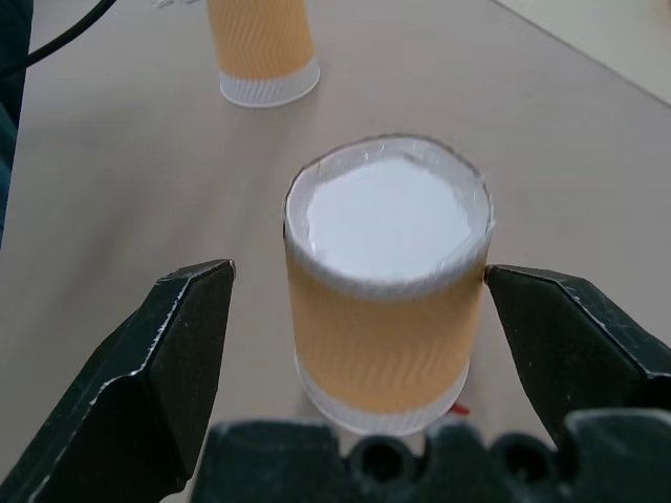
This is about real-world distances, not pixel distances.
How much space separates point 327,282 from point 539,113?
0.23 metres

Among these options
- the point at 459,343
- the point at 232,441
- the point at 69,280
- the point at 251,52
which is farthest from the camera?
the point at 251,52

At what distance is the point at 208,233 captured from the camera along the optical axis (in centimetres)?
21.5

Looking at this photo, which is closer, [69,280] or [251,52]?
[69,280]

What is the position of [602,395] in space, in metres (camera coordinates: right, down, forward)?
(0.042, 0.023, 0.064)

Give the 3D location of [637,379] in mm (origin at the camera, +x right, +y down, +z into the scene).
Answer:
(43, 18, 58)

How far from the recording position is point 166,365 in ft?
0.20

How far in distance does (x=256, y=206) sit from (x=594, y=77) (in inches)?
9.71

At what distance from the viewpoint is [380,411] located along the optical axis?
127 millimetres

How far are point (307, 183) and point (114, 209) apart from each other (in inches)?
6.60

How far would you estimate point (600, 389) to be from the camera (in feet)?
0.21

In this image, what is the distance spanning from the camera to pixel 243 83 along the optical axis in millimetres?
277

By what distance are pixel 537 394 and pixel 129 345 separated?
0.08 metres

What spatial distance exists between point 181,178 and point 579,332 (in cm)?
22.6

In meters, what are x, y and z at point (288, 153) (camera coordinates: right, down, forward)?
(-0.025, -0.059, 0.253)

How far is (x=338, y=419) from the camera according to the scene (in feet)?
0.45

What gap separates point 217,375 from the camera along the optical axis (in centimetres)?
8.7

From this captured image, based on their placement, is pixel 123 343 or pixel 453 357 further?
pixel 453 357

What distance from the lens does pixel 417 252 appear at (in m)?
0.10

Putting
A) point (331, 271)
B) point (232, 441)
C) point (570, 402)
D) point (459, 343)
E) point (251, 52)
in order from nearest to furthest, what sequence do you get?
point (232, 441)
point (570, 402)
point (331, 271)
point (459, 343)
point (251, 52)

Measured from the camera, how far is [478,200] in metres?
0.10

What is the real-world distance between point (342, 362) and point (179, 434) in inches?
2.29

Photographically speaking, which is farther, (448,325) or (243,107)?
(243,107)
